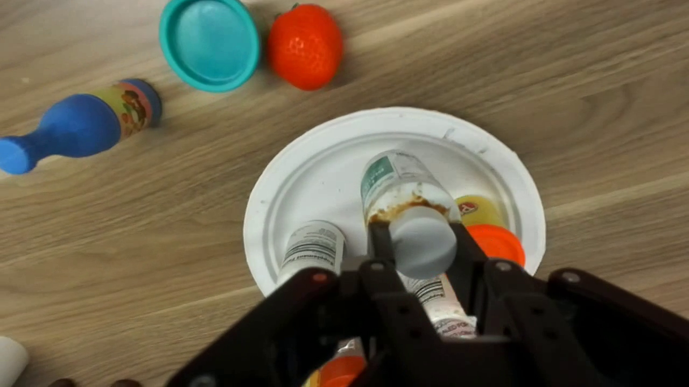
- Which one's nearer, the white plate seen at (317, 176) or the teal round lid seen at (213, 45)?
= teal round lid
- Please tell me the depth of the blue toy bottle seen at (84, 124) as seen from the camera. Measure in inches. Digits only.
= 8.0
